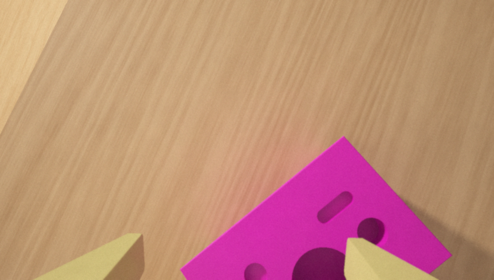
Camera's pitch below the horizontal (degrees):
78 deg
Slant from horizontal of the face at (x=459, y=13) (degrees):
0 deg
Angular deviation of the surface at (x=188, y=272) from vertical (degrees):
90 deg
